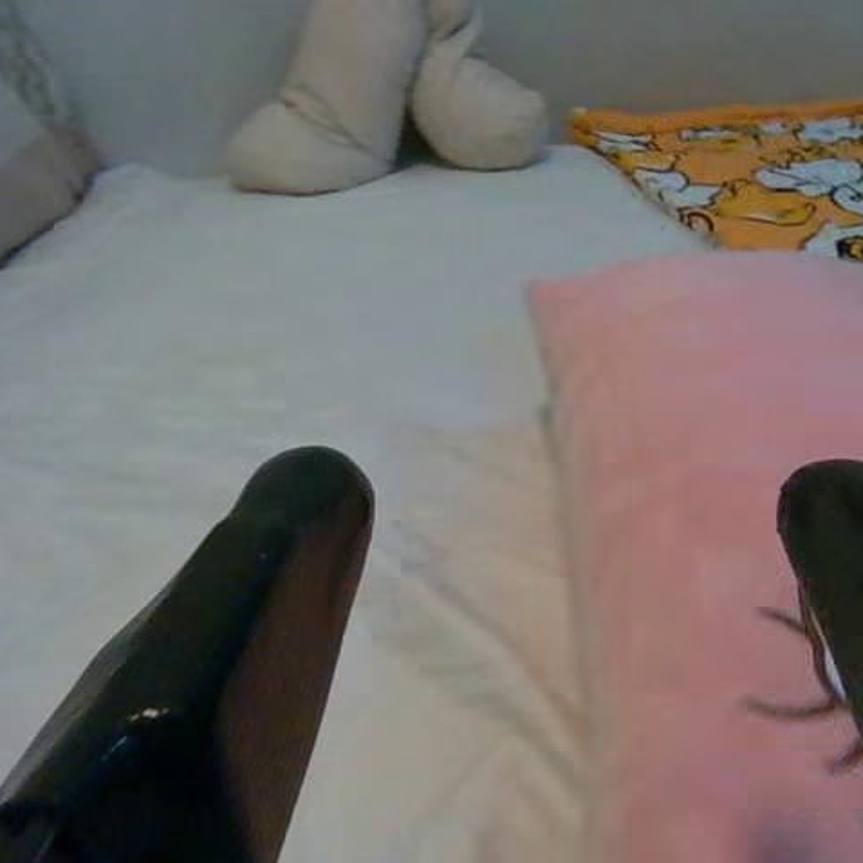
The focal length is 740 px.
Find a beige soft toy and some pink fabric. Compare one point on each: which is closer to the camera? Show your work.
Beige soft toy: at (374, 62), depth ≈ 98.6 cm
Pink fabric: at (719, 371), depth ≈ 30.1 cm
Comparison: 30.1 < 98.6
Closer to the camera: pink fabric
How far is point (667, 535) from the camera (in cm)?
25.1
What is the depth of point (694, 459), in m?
0.264
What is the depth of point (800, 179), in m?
0.955
